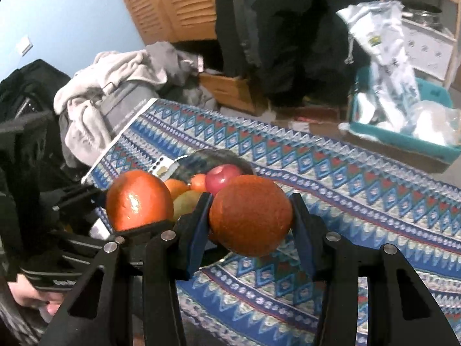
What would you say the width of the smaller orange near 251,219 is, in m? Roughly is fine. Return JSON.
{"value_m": 0.04}
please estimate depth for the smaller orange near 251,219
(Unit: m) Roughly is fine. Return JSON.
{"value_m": 0.09}
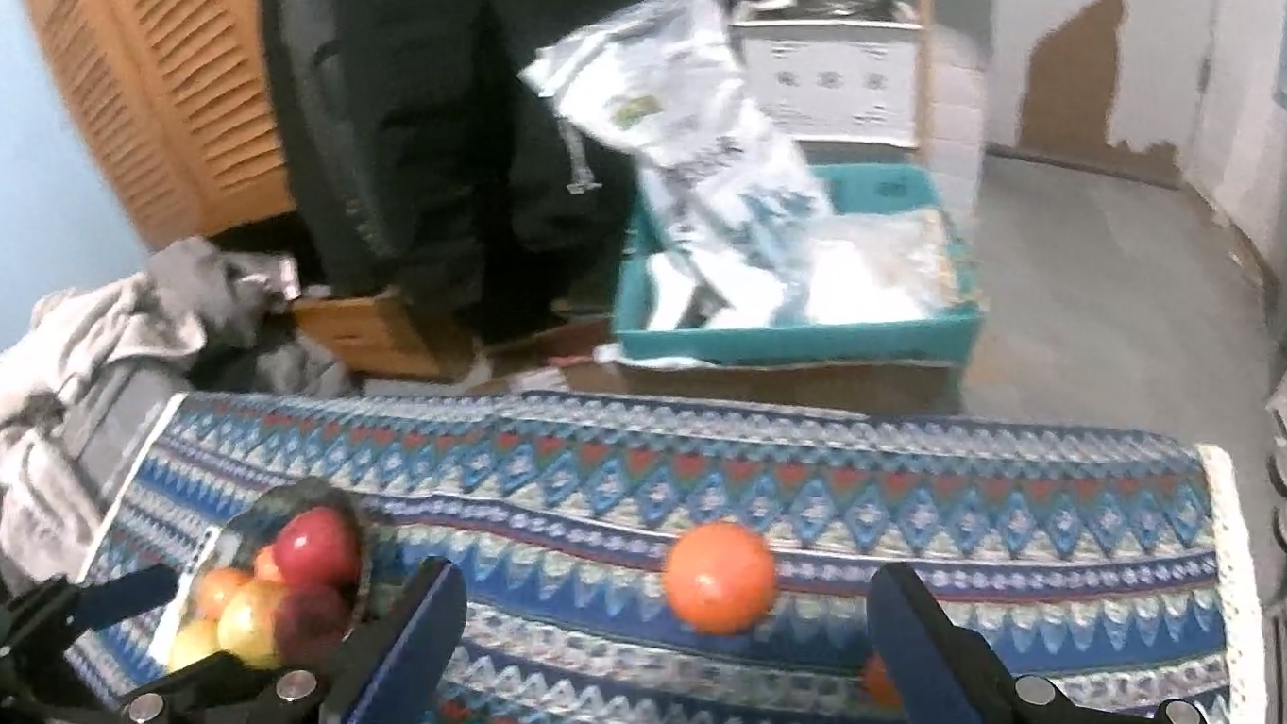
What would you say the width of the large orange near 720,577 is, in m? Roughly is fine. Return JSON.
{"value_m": 0.07}
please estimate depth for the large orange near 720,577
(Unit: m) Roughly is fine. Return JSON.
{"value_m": 0.32}
